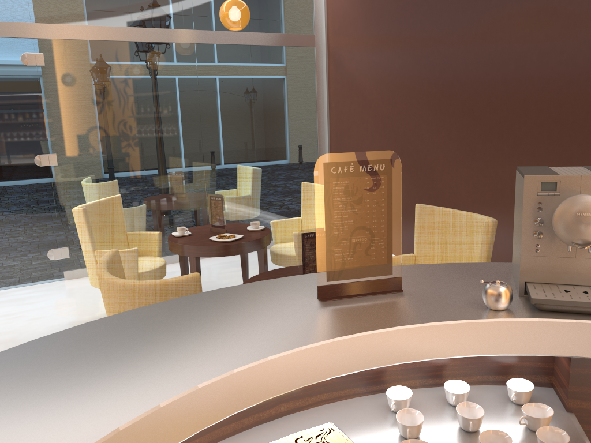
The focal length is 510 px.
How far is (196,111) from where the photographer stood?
590cm

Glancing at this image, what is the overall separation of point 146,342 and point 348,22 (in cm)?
547

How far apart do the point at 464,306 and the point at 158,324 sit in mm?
811

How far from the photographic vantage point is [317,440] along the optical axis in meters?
1.27

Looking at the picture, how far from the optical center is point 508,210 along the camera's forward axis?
4.02 meters

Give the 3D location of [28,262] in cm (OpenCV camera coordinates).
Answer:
(-279, 43, 536)

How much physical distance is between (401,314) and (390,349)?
11 cm

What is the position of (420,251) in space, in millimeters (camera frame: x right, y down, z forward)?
(851, 202, 3486)

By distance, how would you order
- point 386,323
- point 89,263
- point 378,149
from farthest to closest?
point 378,149, point 89,263, point 386,323

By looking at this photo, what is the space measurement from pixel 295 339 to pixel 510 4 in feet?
11.7

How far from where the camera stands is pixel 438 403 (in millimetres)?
1422

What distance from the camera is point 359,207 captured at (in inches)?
57.1

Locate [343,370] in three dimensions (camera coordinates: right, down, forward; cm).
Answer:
(11, 36, 122)

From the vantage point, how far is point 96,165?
5.50 m

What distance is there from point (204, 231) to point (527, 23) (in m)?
2.99

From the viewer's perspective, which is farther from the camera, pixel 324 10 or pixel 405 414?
pixel 324 10

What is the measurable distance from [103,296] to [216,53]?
14.0 ft

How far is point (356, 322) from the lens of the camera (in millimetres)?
1295

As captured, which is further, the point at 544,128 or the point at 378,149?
the point at 378,149

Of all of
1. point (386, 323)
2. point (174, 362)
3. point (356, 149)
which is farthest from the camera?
point (356, 149)

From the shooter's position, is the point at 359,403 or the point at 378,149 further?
the point at 378,149

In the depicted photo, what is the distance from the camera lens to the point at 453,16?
4.40 metres

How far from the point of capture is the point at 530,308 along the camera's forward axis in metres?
1.34
